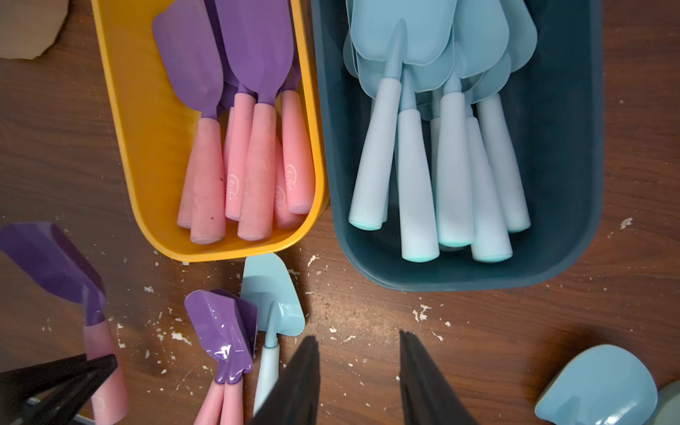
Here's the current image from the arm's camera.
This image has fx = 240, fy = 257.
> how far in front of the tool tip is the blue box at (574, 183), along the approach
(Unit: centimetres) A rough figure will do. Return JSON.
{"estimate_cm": 9}
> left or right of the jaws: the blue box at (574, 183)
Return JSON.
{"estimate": "right"}
